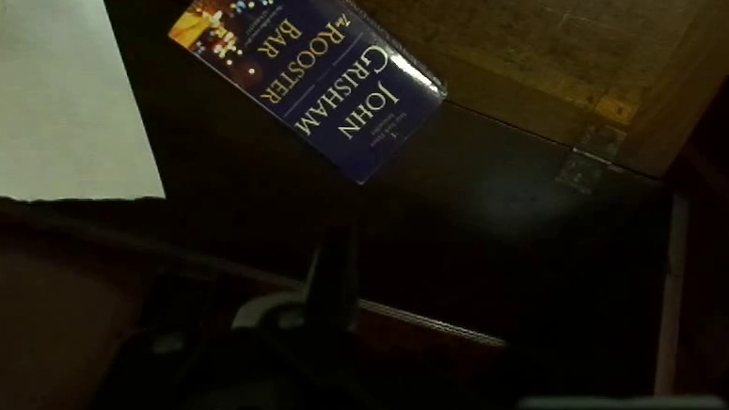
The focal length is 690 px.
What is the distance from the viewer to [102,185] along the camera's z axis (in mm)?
610

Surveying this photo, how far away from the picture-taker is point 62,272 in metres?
0.619

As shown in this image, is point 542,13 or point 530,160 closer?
point 542,13

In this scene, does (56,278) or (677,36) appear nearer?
(677,36)

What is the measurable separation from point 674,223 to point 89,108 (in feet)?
1.680

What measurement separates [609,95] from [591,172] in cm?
7.6

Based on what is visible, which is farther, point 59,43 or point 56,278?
point 56,278

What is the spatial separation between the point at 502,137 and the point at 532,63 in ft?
0.233

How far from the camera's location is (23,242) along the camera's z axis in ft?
2.027

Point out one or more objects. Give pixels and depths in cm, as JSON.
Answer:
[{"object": "paperback", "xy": [309, 54], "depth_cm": 52.6}]

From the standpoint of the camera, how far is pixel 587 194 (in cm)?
63.0

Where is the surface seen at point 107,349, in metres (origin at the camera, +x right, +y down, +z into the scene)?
(-0.202, 0.113, 0.573)

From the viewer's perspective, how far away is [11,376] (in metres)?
0.510

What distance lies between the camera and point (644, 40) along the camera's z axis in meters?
0.555

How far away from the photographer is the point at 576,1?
536 mm

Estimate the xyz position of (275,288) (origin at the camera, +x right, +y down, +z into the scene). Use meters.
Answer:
(-0.083, 0.078, 0.665)

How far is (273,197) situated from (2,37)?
9.55 inches

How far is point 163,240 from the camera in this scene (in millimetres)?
643
